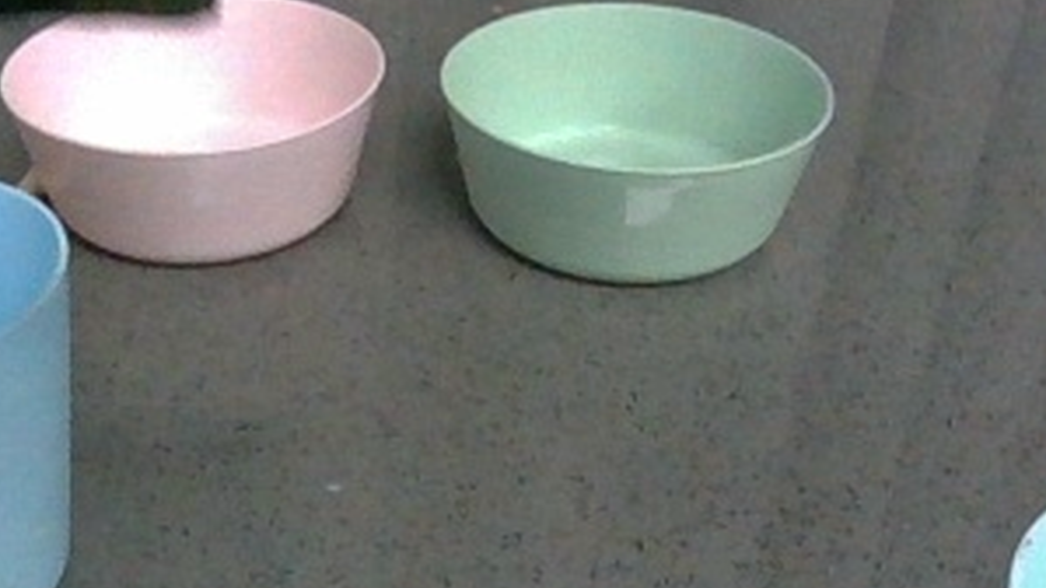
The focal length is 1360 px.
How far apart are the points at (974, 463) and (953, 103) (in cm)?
22.6
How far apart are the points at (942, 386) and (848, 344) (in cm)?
2.8
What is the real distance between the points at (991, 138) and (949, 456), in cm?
19.4
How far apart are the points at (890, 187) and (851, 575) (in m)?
0.196
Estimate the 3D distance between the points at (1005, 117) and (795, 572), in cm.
27.5
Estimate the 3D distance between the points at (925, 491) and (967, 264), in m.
0.116
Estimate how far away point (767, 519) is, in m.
0.327
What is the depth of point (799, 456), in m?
0.348
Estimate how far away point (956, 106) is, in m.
0.522
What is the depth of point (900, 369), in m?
0.378
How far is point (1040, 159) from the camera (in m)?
0.477
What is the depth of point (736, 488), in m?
0.340
